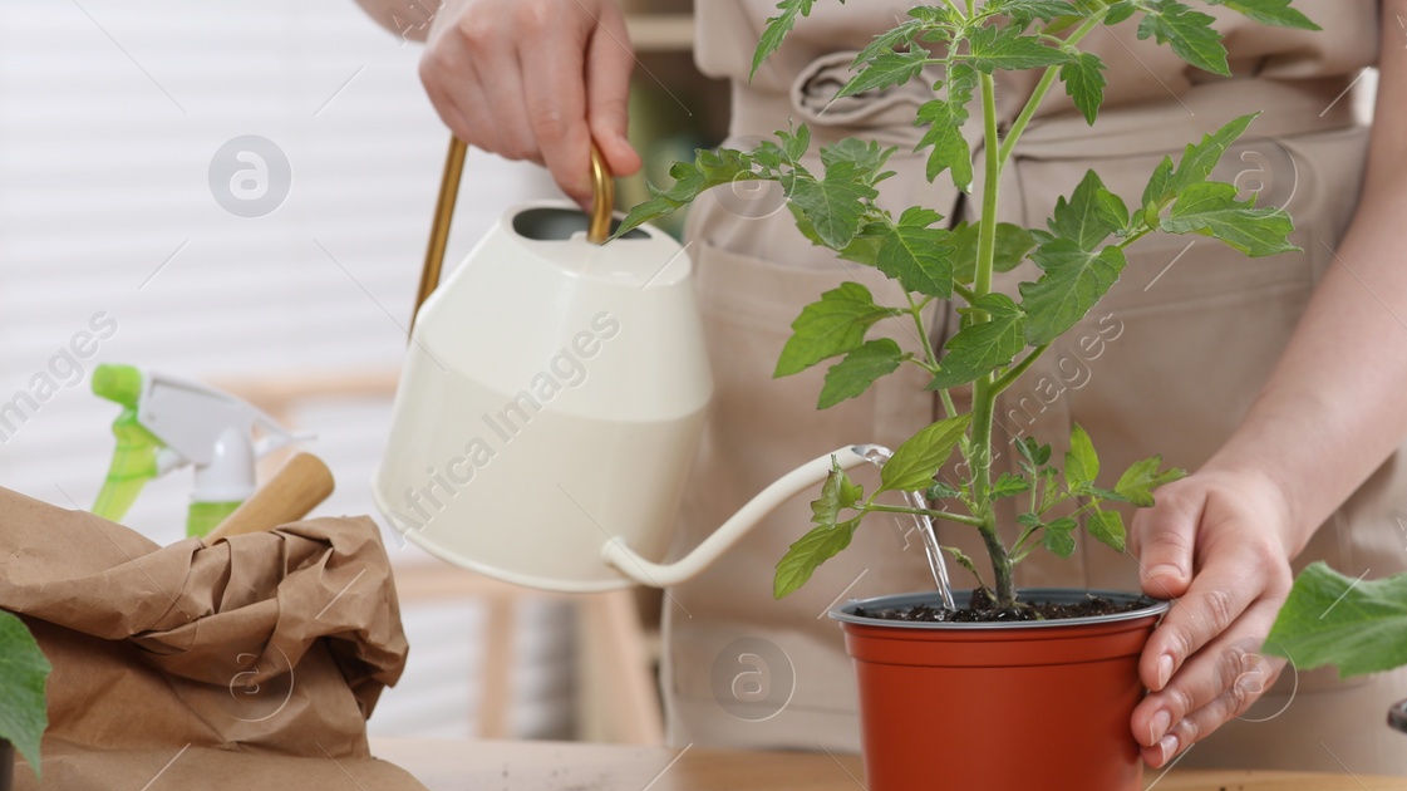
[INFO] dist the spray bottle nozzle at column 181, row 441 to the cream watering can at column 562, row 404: 22.4 cm.
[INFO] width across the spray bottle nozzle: 8.0 cm.
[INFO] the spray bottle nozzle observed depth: 121.5 cm.
